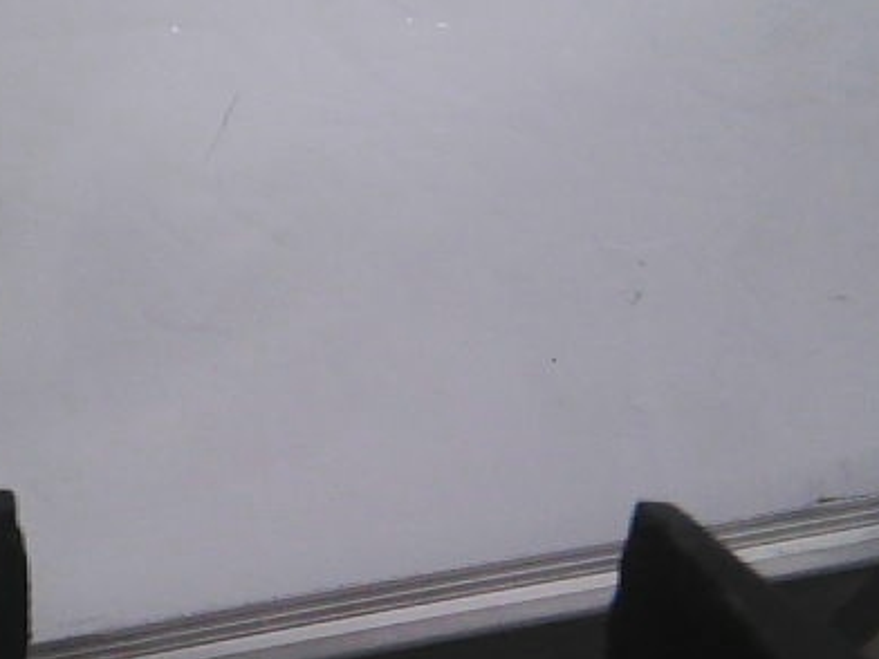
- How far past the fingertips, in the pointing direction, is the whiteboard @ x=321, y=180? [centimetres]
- 15.1 centimetres along the approach axis.
